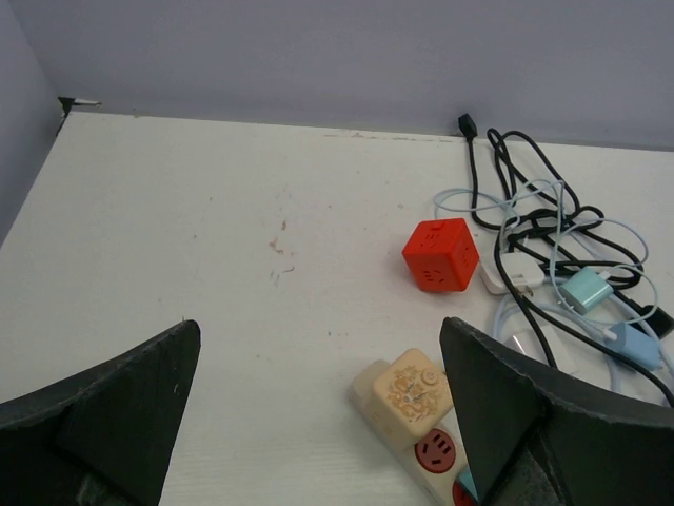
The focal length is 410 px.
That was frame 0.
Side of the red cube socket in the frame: right.
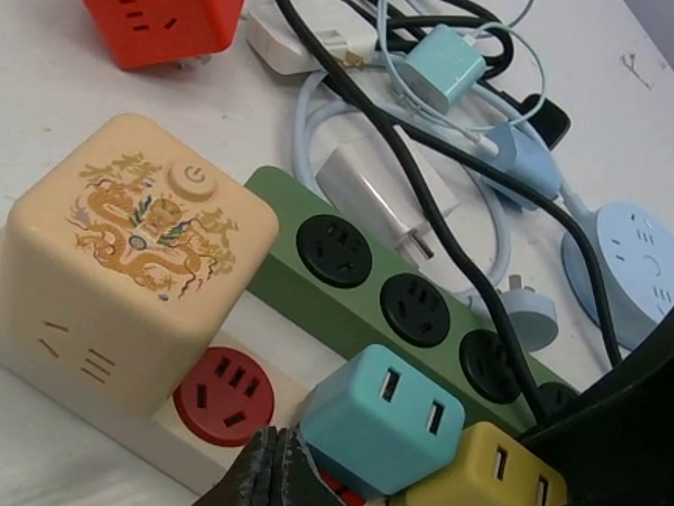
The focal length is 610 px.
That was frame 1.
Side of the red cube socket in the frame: left.
